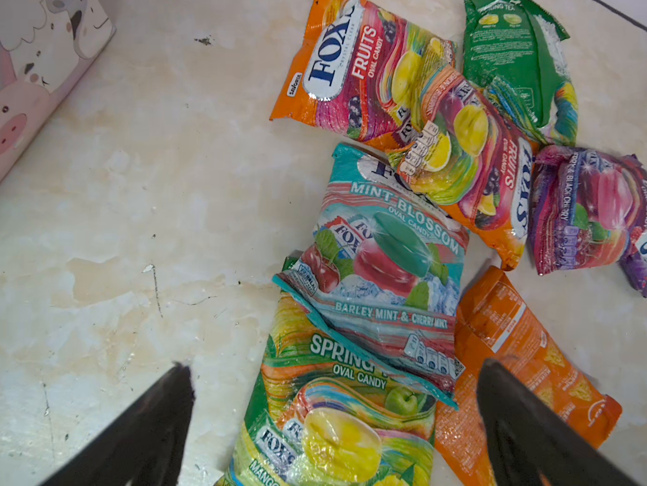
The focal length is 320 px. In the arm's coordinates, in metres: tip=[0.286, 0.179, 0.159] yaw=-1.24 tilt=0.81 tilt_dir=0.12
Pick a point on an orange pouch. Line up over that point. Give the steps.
Orange pouch: at (350, 86)
Going straight down, the gripper lands at: (296, 345)
Error right in the picture ≈ 0.036 m
Error up in the picture ≈ 0.184 m
Picture right, in the arm's axes = (cos(yaw), sin(yaw)) = (cos(-1.24), sin(-1.24)) = (0.325, -0.946)
Picture up, in the arm's axes = (-sin(yaw), cos(yaw)) = (0.946, 0.325)
Move = error right × picture right + error up × picture up = 0.036 × (0.325, -0.946) + 0.184 × (0.946, 0.325) = (0.186, 0.026) m
Goal = tip + move = (0.286, 0.179) + (0.186, 0.026) = (0.472, 0.205) m
Distance to move = √(0.186² + 0.026²) = 0.188 m
Already lined up (within 0.02 m)? 0.188 ≥ 0.02, so no
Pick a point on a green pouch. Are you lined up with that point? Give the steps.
Green pouch: at (514, 63)
Going straight down, the gripper lands at: (296, 345)
Error right in the picture ≈ 0.200 m
Error up in the picture ≈ 0.234 m
Picture right, in the arm's axes = (cos(yaw), sin(yaw)) = (cos(-1.24), sin(-1.24)) = (0.325, -0.946)
Picture up, in the arm's axes = (-sin(yaw), cos(yaw)) = (0.946, 0.325)
Move = error right × picture right + error up × picture up = 0.200 × (0.325, -0.946) + 0.234 × (0.946, 0.325) = (0.286, -0.113) m
Goal = tip + move = (0.286, 0.179) + (0.286, -0.113) = (0.572, 0.066) m
Distance to move = √(0.286² + (-0.113)²) = 0.308 m
Lined up (within 0.02 m)? 0.308 ≥ 0.02, so no
